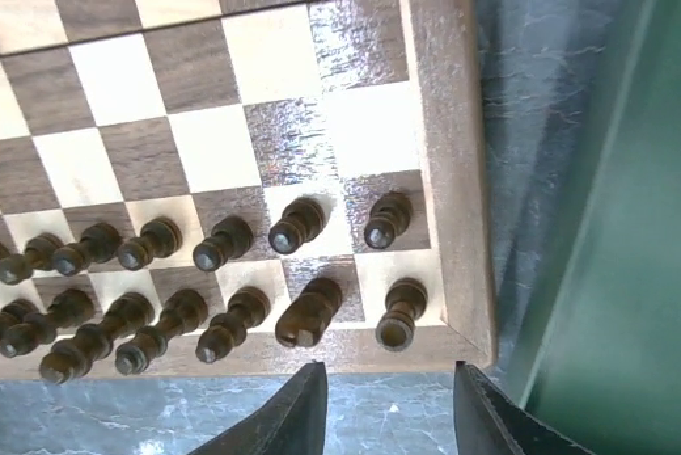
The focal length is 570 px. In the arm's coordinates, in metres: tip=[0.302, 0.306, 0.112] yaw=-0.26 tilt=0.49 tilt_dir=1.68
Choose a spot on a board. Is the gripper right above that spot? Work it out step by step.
Board: pixel (50, 116)
Going straight down, the gripper lands at: (427, 274)
Gap right in the image ~ -0.148 m
Gap up in the image ~ 0.058 m
Image right, in the arm's axes = (cos(yaw), sin(yaw)) = (cos(-0.26), sin(-0.26)) = (0.966, -0.257)
Image up, in the arm's axes = (-sin(yaw), cos(yaw)) = (0.257, 0.966)
Move = gap right * image right + gap up * image up = -0.148 * (0.966, -0.257) + 0.058 * (0.257, 0.966) = (-0.128, 0.094) m
Goal = tip + move = (0.302, 0.306) + (-0.128, 0.094) = (0.174, 0.400) m
Distance to move = sqrt((-0.128)**2 + 0.094**2) = 0.159 m
Lined up (within 0.02 m)? 0.159 >= 0.02, so no
